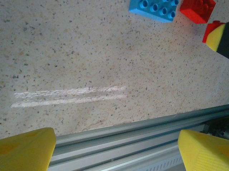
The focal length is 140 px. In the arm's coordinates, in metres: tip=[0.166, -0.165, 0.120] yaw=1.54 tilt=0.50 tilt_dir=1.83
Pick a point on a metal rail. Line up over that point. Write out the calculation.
Metal rail: at (125, 132)
Where the gripper would land: (78, 86)
Gap right in the picture ≈ 0.077 m
Gap up in the picture ≈ -0.103 m
Picture right, in the arm's axes = (cos(yaw), sin(yaw)) = (cos(1.54), sin(1.54)) = (0.031, 1.000)
Picture up, in the arm's axes = (-sin(yaw), cos(yaw)) = (-1.000, 0.031)
Move = gap right × picture right + gap up × picture up = 0.077 × (0.031, 1.000) + (-0.103) × (-1.000, 0.031) = (0.105, 0.074) m
New position = tip + move = (0.166, -0.165) + (0.105, 0.074) = (0.271, -0.091) m
Length of the move = √(0.105² + 0.074²) = 0.128 m
Lined up to begin with (within 0.02 m)? 0.128 ≥ 0.02, so no
